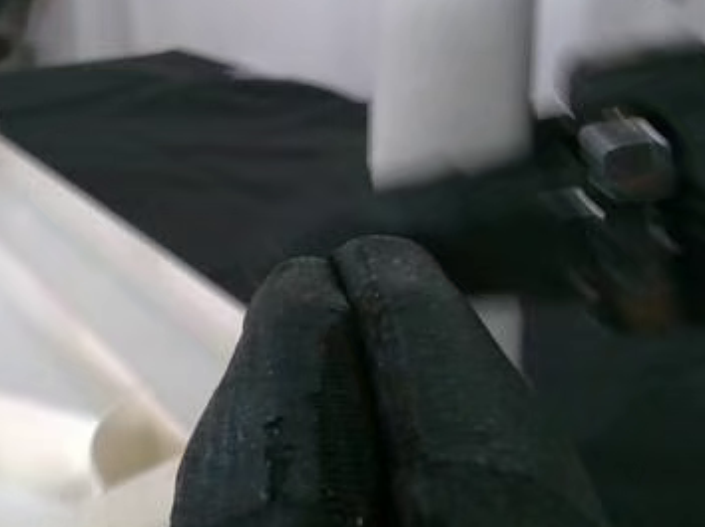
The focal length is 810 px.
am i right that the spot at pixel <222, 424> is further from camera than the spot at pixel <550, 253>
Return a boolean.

False

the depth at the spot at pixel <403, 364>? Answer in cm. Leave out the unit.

6.9

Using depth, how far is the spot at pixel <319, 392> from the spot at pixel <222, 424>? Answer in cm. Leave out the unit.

0.9

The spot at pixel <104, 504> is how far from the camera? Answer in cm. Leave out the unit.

20.4

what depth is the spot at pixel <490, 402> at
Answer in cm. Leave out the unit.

6.6

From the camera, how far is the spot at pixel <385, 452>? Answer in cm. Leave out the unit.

6.5

